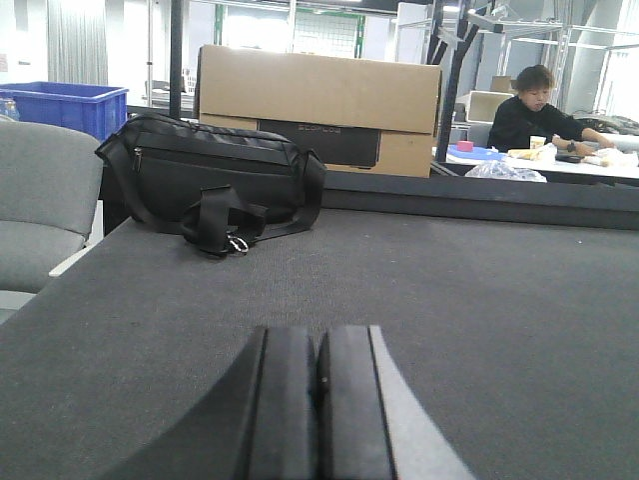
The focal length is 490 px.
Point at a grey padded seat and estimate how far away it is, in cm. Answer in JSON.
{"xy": [39, 199], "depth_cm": 110.3}
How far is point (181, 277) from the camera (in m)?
0.59
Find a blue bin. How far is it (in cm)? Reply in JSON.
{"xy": [60, 105], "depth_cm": 132.0}
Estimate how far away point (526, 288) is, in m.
0.64
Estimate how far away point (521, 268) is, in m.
0.71
